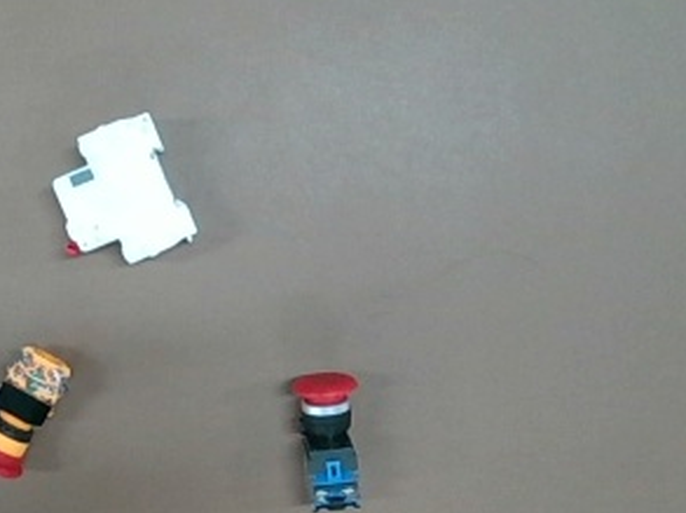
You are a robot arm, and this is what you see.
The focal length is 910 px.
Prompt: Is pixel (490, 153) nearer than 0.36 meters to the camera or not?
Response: no

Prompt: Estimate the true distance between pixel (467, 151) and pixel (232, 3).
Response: roughly 0.163 meters

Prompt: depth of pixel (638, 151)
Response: roughly 0.580 meters

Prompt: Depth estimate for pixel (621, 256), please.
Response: roughly 0.582 meters

